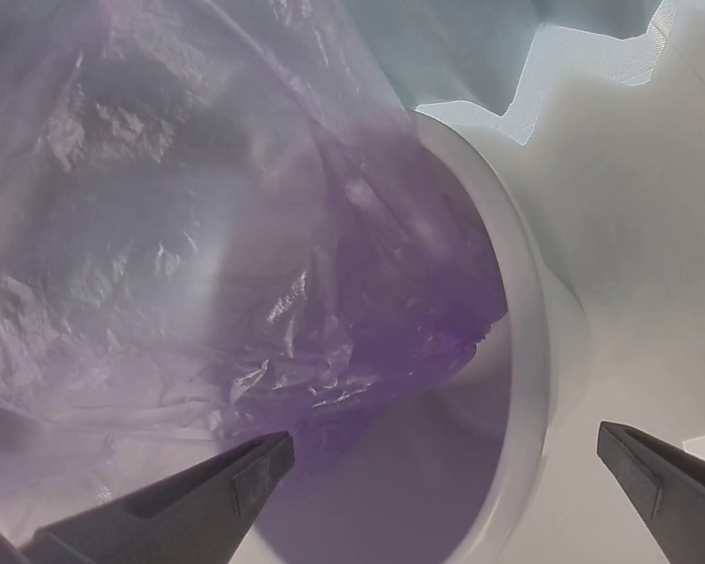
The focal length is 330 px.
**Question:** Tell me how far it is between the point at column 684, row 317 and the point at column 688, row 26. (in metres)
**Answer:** 0.333 metres

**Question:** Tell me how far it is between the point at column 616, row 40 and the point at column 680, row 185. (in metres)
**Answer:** 0.205 metres

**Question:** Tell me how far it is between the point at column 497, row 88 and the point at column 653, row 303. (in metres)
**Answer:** 0.268 metres

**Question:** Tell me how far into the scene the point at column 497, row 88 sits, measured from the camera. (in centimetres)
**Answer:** 29.7 centimetres

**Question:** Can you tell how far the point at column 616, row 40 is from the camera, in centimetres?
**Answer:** 24.4 centimetres

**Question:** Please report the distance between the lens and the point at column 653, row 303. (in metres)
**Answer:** 0.201 metres

